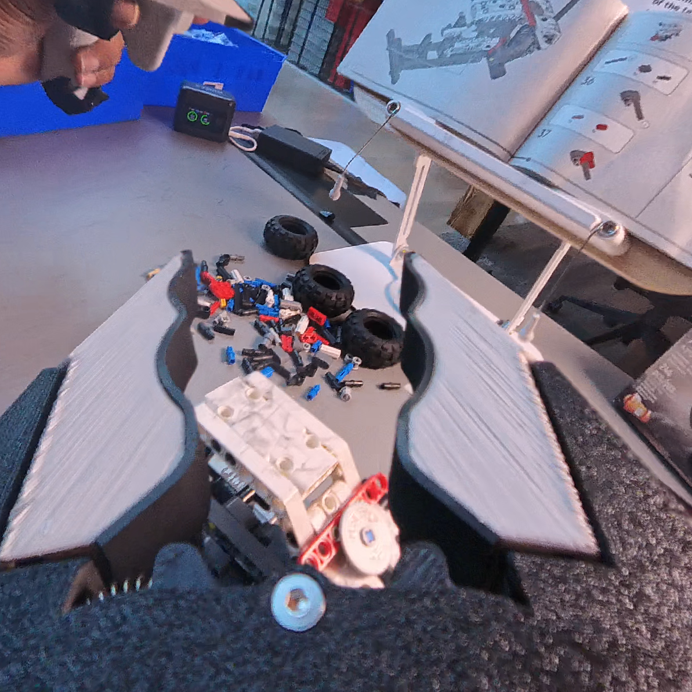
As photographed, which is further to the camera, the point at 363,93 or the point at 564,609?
the point at 363,93

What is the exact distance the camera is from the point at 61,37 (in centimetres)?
26.1

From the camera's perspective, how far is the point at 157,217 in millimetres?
421

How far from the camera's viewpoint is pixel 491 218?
2.121m

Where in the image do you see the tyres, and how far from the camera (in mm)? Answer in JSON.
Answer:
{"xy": [322, 287], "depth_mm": 395}

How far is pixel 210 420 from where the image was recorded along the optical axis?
7.04 inches

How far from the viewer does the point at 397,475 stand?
0.260 feet

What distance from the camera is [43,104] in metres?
0.431

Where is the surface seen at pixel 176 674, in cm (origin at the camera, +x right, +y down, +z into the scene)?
(-1.7, 3.2, 4.8)

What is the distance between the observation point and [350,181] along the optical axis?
69.7cm

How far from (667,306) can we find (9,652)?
7.970 feet

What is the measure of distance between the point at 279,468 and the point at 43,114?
490 millimetres

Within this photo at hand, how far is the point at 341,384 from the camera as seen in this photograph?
0.352m

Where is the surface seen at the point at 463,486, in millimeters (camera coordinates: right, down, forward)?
(16, 20, 73)

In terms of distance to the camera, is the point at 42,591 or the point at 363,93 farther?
the point at 363,93

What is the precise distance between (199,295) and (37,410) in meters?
0.298

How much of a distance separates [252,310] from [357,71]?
0.243 meters
